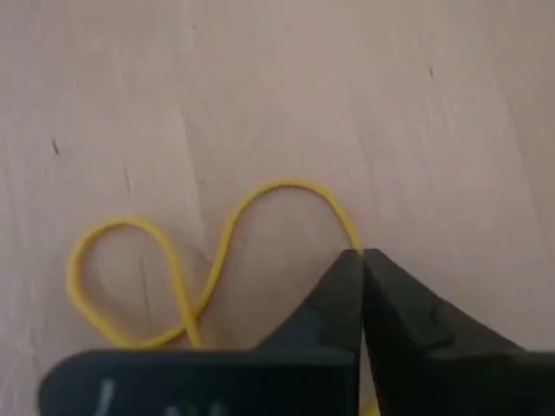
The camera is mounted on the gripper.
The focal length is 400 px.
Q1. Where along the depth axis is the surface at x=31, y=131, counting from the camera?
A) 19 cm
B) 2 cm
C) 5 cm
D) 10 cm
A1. D

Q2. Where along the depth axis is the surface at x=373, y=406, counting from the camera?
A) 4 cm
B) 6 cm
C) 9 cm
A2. C

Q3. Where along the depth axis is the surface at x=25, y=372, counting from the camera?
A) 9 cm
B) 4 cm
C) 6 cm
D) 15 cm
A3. A

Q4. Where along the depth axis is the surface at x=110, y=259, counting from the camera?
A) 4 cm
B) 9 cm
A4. B

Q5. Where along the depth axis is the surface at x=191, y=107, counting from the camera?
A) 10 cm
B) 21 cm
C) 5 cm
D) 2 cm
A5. A

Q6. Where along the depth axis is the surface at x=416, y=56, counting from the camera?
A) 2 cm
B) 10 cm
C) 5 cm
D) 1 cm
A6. B

